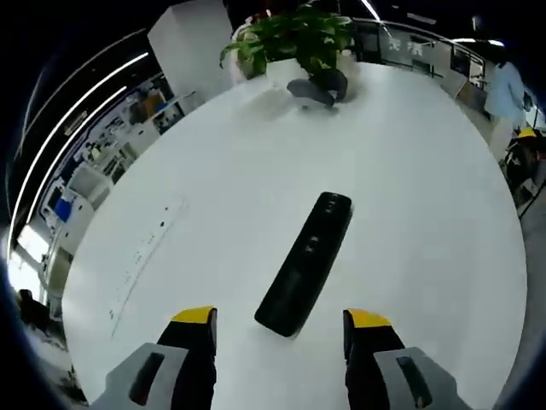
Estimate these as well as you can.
Q: Depth ordering question: the faint printed strip near (145, 257) in front of the spot at (233, 268) relative to the camera? Yes or no?
A: No.
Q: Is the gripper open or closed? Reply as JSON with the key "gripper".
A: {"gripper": "open"}
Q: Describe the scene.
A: A wide-angle view shows a white table with a long black object lying on it and a leafy green plant at the far side. Two gripper fingers with yellow parts reach in from the bottom edge. Behind the table is a cluttered indoor space with bright strip lights on a dark ceiling.
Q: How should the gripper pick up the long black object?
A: Align the jaws across its narrow width and close them gently near its middle.
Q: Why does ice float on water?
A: Ice is less dense than liquid water because its molecules are spaced farther apart when frozen.
